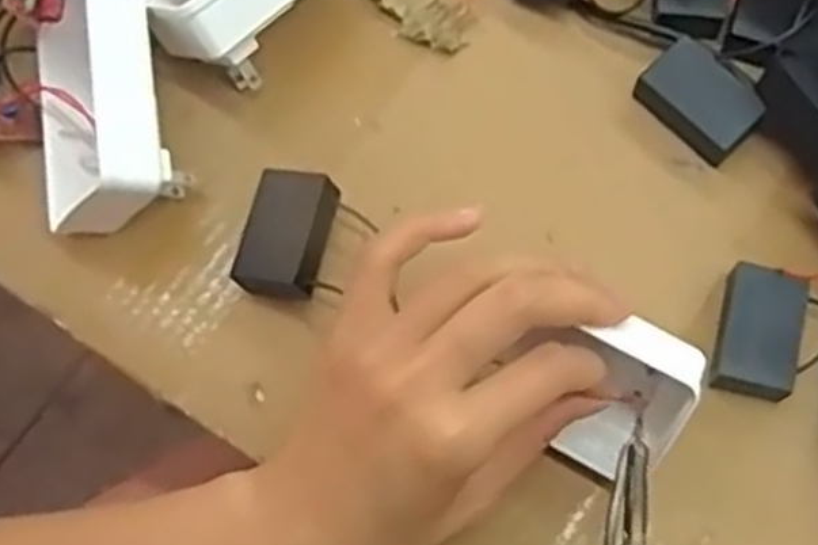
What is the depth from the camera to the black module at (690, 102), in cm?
43.3
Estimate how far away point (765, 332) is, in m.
0.401
